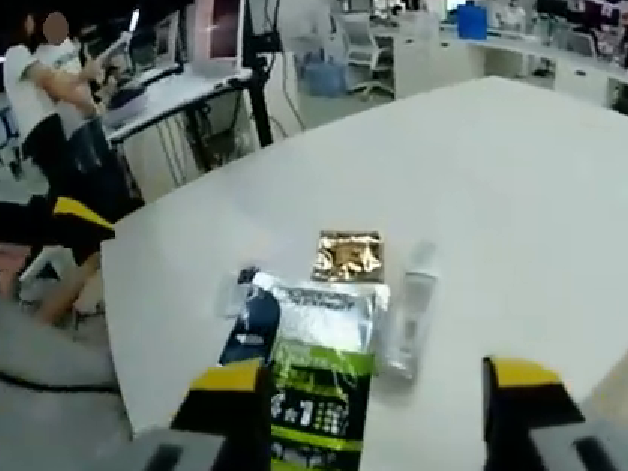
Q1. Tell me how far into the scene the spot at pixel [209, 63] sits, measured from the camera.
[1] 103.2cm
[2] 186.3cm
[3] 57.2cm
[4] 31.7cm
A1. [3]

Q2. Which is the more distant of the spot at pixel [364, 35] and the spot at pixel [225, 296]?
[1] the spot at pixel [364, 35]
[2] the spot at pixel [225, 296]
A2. [1]

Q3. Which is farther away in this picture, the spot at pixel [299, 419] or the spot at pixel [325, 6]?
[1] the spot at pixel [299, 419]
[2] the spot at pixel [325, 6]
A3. [2]

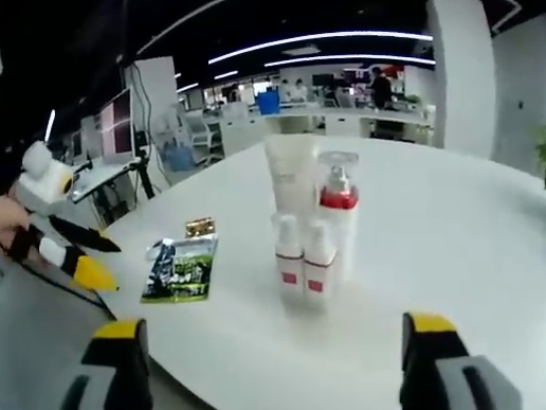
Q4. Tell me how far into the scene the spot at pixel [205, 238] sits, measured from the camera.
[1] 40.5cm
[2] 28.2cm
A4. [1]

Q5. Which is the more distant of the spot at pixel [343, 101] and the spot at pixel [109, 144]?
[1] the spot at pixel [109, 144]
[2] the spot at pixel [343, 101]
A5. [2]

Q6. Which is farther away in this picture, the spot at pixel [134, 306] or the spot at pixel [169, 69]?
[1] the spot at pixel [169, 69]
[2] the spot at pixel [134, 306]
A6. [1]

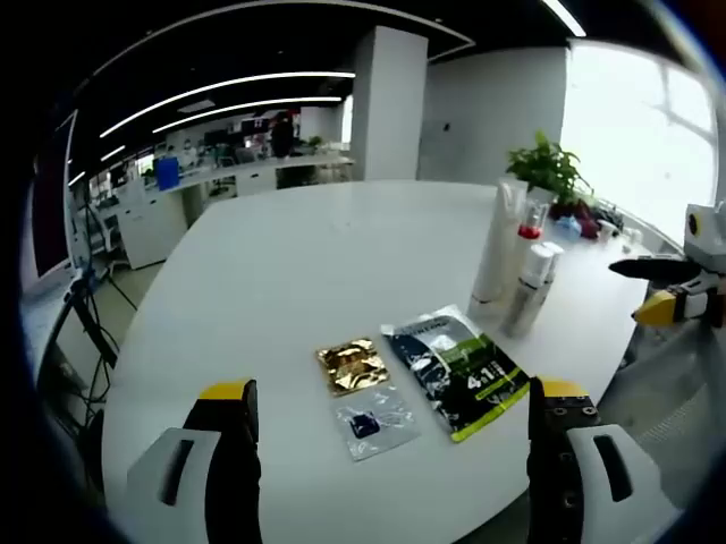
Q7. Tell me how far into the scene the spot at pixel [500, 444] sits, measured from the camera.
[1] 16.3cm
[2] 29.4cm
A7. [1]

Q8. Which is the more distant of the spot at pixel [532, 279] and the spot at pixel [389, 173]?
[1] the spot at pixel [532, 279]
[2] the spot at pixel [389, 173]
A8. [2]

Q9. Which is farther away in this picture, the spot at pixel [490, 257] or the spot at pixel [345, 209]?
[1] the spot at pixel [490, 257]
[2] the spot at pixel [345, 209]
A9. [2]

